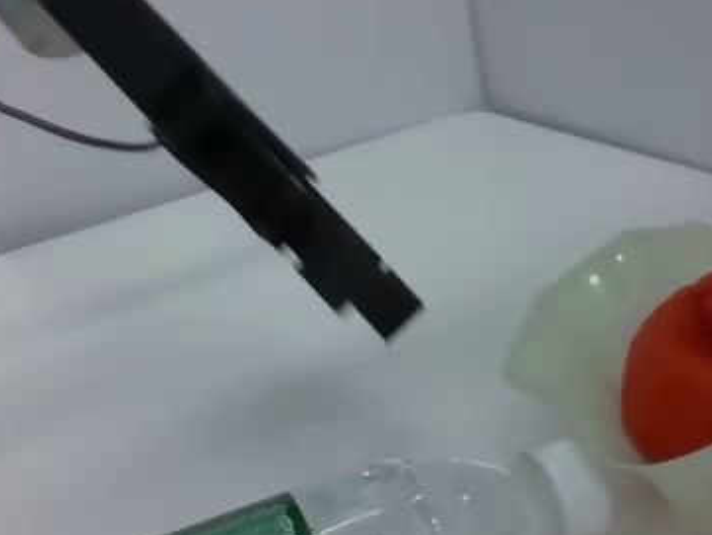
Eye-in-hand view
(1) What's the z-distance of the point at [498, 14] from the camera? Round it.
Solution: 36 inches.
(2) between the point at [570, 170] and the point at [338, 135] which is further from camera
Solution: The point at [338, 135].
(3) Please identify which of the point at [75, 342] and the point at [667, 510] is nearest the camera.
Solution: The point at [667, 510].
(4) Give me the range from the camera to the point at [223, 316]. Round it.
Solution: 26 inches.
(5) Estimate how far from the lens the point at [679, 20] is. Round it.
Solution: 28 inches.
